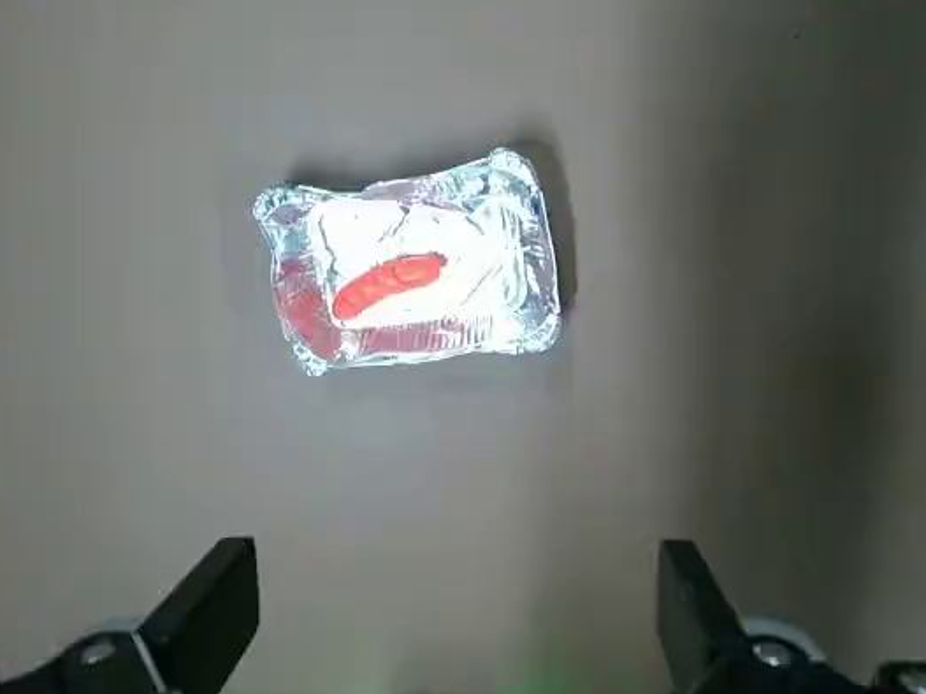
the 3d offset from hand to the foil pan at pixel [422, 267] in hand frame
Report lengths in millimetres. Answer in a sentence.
It needs 61 millimetres to the left, 49 millimetres up and 414 millimetres forward.
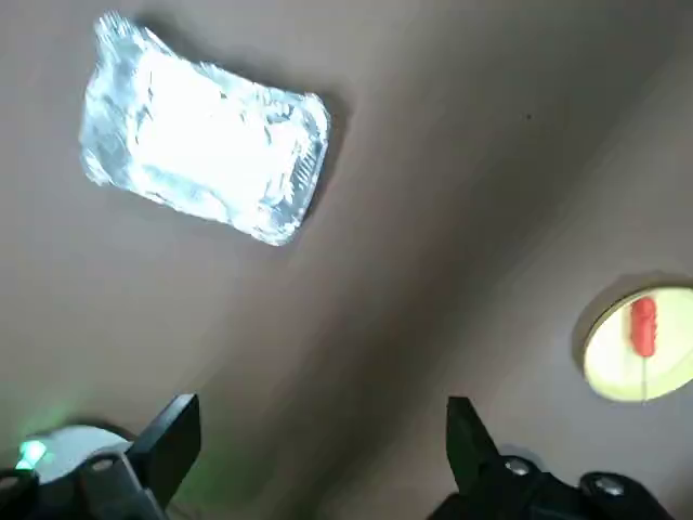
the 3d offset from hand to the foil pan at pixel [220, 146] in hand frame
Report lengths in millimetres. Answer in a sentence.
It needs 132 millimetres to the left, 139 millimetres up and 303 millimetres forward.
